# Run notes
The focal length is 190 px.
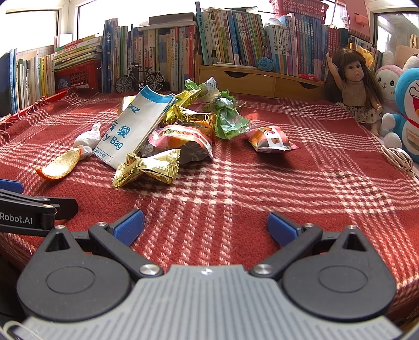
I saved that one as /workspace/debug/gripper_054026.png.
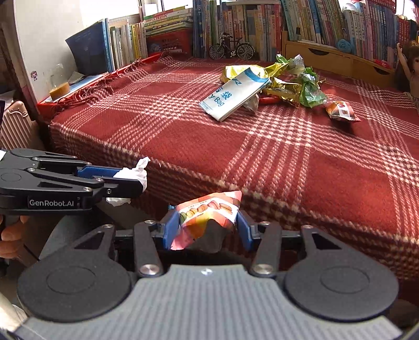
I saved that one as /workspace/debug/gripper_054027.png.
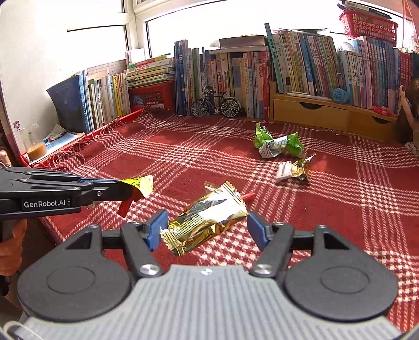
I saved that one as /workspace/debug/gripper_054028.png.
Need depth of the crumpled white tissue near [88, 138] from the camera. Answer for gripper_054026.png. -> about 0.214 m
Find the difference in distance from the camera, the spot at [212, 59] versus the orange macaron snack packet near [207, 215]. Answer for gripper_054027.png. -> about 0.507 m
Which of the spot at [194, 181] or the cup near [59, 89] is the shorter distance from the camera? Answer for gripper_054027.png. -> the spot at [194, 181]
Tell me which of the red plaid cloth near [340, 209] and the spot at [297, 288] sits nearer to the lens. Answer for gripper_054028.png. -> the spot at [297, 288]
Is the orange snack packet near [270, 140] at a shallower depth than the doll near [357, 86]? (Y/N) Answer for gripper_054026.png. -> Y
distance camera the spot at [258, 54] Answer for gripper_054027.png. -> about 0.635 m
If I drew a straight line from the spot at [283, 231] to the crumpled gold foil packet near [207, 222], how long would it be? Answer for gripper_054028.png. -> about 0.057 m
